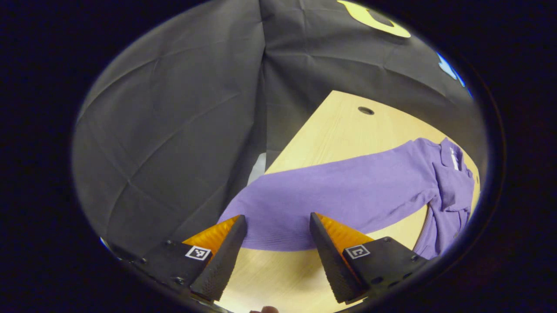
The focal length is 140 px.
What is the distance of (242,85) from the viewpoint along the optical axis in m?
0.622

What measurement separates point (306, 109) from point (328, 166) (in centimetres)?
64.6

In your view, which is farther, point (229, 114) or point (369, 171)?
point (229, 114)

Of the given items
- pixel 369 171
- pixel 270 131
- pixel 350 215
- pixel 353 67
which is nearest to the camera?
pixel 350 215

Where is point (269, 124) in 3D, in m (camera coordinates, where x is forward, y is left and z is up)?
(0.972, 0.067, 0.289)

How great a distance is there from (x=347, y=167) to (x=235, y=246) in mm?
212

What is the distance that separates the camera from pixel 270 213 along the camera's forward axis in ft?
0.533

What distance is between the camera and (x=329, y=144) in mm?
273

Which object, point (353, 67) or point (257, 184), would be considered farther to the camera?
point (353, 67)

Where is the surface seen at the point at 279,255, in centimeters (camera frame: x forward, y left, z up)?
(12.5, 0.0, -12.7)

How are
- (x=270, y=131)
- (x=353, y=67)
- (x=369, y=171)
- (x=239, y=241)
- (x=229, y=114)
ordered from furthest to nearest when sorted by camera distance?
(x=270, y=131)
(x=229, y=114)
(x=353, y=67)
(x=369, y=171)
(x=239, y=241)

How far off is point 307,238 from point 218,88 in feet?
2.284

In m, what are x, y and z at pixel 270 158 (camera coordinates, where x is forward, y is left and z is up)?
(1.129, 0.068, 0.008)

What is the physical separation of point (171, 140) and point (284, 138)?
75.0 centimetres

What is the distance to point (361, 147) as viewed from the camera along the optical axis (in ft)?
0.873

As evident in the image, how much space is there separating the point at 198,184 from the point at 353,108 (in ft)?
2.648

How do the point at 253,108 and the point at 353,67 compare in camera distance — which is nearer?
the point at 353,67

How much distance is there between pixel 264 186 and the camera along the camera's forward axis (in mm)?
189

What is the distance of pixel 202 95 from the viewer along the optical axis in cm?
48.2

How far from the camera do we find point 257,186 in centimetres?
18.8

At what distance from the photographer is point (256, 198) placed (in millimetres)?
175

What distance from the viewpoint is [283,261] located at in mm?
120

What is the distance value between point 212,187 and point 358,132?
0.767m
